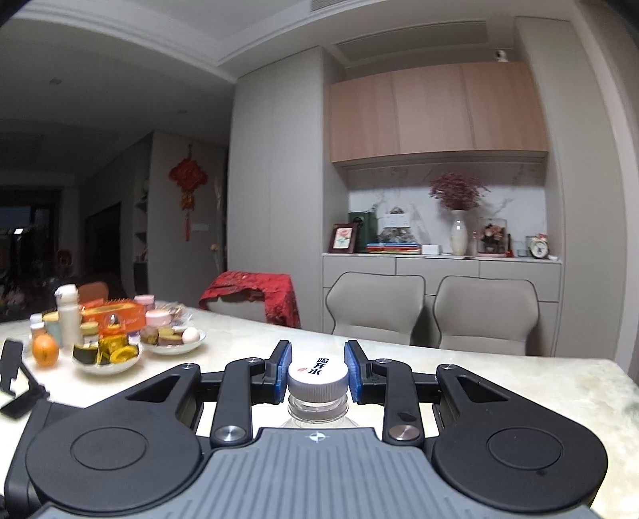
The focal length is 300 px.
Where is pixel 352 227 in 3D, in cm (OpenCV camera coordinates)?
(18.9, -28.1, 166.9)

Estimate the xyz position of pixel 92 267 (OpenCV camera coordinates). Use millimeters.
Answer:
(-3537, -161, 3703)

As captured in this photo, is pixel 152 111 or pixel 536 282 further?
pixel 152 111

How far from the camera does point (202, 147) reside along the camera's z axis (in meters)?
3.164

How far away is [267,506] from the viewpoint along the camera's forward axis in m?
0.040

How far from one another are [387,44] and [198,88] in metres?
1.522

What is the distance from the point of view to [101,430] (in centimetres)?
4.9

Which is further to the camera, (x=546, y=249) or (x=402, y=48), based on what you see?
(x=402, y=48)

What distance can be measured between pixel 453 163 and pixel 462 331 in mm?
994

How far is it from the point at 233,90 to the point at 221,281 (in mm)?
1641

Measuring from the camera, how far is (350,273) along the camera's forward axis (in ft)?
4.653

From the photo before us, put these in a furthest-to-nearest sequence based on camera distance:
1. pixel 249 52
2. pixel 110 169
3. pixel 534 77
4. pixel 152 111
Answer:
pixel 110 169
pixel 152 111
pixel 249 52
pixel 534 77

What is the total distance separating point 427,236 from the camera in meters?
1.656

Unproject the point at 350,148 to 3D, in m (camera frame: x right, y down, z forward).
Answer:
(0.183, -0.741, 1.599)

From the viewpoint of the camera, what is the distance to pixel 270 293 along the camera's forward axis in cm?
129.5

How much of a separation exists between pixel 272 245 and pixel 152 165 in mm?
1999

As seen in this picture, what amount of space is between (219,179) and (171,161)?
69.2cm

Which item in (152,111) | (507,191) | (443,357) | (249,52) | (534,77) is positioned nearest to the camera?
(443,357)

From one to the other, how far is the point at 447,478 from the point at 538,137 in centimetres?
163.3

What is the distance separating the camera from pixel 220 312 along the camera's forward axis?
4.679 feet

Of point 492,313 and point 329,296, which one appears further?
point 329,296

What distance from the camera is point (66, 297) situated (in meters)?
0.523

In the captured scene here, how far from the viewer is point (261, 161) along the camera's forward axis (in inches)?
71.37
